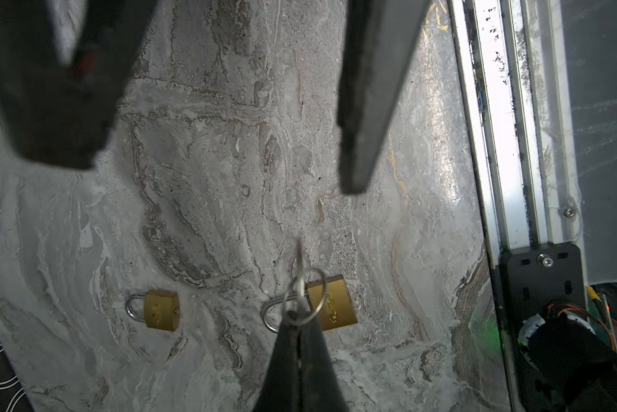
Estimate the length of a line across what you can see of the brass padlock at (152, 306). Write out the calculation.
Actual size ≈ 4.8 cm
Opposite edges: (150, 327), (155, 290)
Apparent size = √((155 − 150)² + (327 − 290)²) = 37 px
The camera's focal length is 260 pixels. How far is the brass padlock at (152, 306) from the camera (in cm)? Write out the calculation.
Distance from the camera = focal length × actual size ÷ apparent size = 260 × 4.8 ÷ 37 = 33.7 cm
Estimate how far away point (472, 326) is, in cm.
31.0
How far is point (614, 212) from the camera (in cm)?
26.6
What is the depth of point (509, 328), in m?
0.304
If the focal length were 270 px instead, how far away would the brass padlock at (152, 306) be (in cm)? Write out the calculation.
Distance from the camera = focal length × actual size ÷ apparent size = 270 × 4.8 ÷ 37 = 35.0 cm
